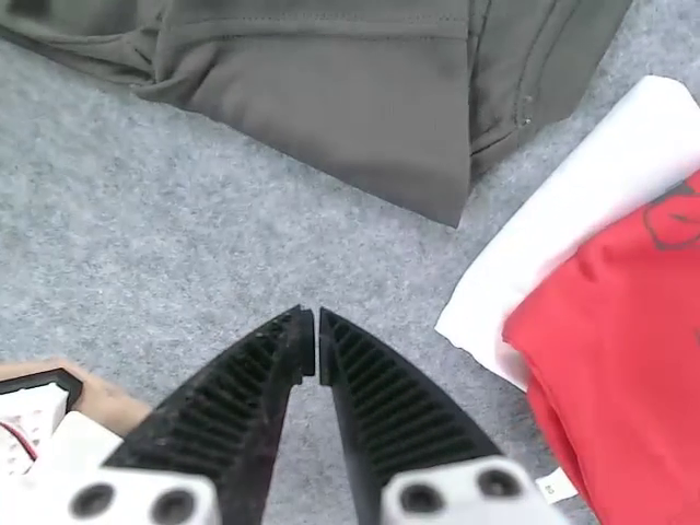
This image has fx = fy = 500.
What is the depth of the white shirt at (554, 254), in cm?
21.0
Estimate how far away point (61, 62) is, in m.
0.196
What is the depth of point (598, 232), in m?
0.219
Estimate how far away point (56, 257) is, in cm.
22.6
